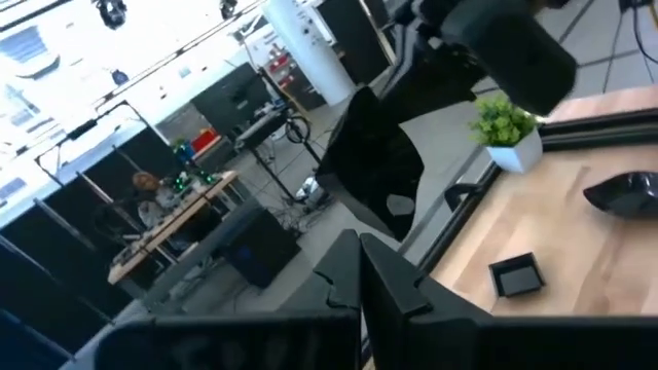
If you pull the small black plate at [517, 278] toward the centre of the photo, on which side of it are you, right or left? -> left
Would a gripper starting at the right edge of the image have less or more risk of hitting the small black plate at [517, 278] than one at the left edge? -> more
